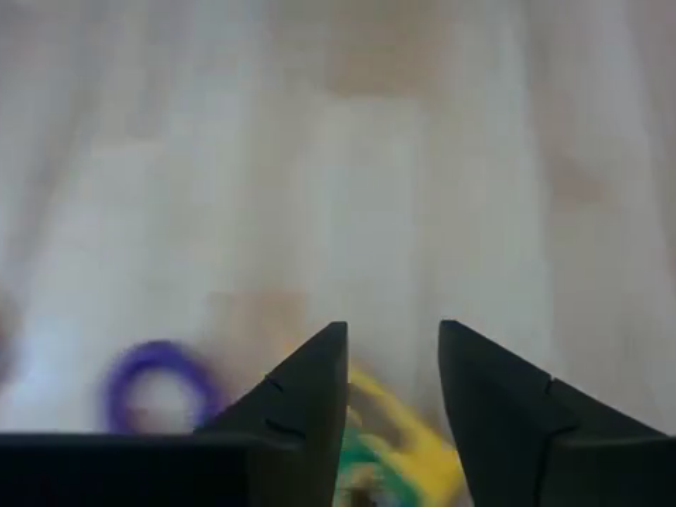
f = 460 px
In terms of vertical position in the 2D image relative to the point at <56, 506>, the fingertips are further up.
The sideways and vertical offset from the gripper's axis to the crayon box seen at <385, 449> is 0.0 in left and 2.1 in down.
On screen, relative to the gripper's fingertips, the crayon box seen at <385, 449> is lower.
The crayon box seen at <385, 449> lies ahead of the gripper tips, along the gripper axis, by 0.9 in.
